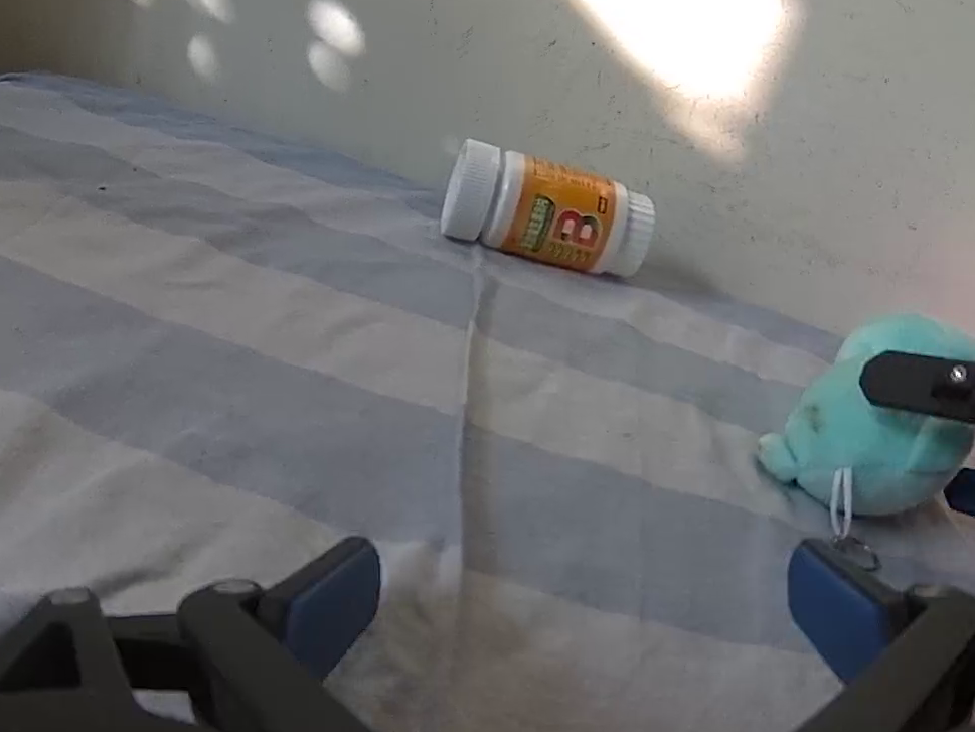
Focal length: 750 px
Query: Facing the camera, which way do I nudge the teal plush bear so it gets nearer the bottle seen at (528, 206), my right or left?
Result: right
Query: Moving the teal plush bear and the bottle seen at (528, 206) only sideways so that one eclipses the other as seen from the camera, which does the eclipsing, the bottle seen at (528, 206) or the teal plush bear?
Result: the teal plush bear
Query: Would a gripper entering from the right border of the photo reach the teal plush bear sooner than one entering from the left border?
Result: yes
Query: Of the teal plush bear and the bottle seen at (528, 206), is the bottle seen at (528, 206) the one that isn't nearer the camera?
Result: yes
